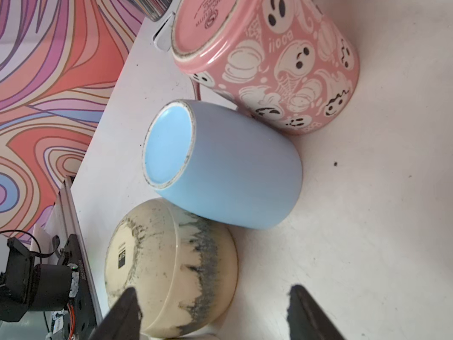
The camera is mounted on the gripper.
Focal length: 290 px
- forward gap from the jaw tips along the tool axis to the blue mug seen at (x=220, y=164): 4 inches
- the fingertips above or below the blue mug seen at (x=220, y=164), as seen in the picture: below
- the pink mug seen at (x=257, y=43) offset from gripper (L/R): 1 inch right
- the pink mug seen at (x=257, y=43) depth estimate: 6 inches
